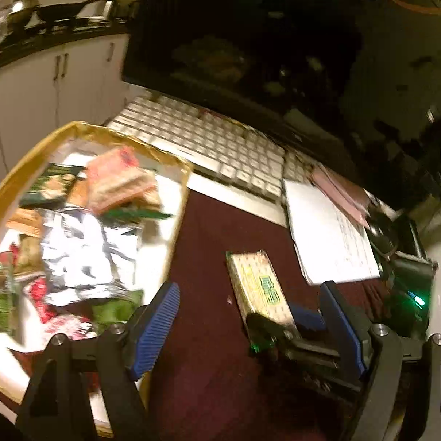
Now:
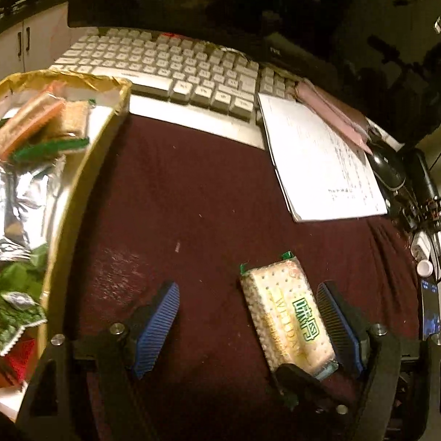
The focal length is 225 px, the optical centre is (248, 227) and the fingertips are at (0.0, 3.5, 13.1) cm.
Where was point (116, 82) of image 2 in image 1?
[179, 160]
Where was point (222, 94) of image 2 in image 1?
[257, 180]
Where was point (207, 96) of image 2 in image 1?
[246, 181]
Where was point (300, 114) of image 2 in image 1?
[314, 197]
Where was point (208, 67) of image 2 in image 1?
[246, 152]
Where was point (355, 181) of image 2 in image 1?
[353, 250]
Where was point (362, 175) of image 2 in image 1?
[359, 246]
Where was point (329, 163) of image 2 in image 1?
[334, 238]
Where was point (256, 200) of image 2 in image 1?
[281, 269]
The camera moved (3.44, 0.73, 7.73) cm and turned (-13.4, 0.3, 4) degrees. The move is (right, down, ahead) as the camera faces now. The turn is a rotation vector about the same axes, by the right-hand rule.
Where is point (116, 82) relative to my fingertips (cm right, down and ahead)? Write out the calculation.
Match in image 1: (179, 160)
Lens distortion: too large to triangulate
Depth by eye: about 15.7 cm
Right of the camera: about -12.8 cm
Down from the camera: about -14.0 cm
From the fingertips = (right, down, depth) - fingertips = (-12.8, -14.0, 15.7) - (0.0, 3.5, 13.1) = (-12.8, -17.5, 2.6) cm
Would the fingertips close on that exact spot? no
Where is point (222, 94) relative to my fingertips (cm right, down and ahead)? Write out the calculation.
Match in image 1: (257, 180)
Lens distortion: too large to triangulate
Depth by eye: about 22.1 cm
Right of the camera: about -2.9 cm
Down from the camera: about -14.9 cm
From the fingertips = (right, down, depth) - fingertips = (-2.9, -14.9, 22.1) - (0.0, 3.5, 13.1) = (-2.9, -18.4, 9.0) cm
Would the fingertips close on that exact spot? no
